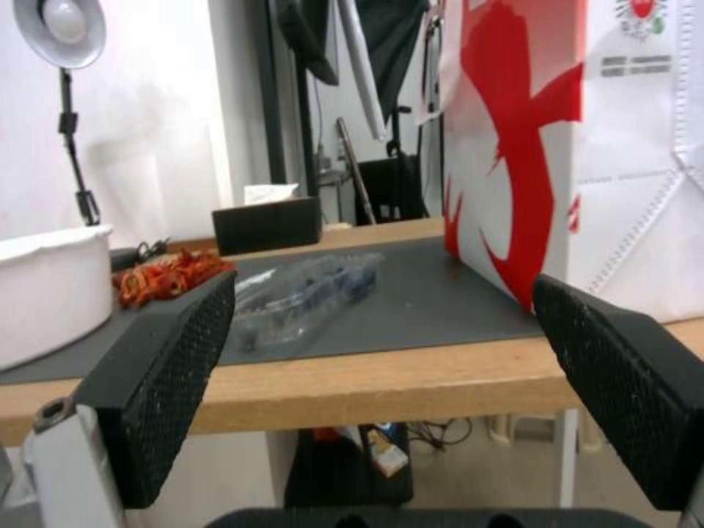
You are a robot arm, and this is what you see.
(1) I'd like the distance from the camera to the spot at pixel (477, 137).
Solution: Roughly 375 millimeters
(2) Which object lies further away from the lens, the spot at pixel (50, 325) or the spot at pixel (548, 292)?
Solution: The spot at pixel (50, 325)
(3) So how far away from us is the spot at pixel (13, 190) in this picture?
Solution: Roughly 967 millimeters
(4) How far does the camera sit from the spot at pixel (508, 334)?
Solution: Roughly 315 millimeters
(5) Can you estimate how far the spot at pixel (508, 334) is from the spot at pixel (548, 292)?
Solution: Roughly 221 millimeters
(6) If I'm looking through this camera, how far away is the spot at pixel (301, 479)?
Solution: Roughly 1255 millimeters
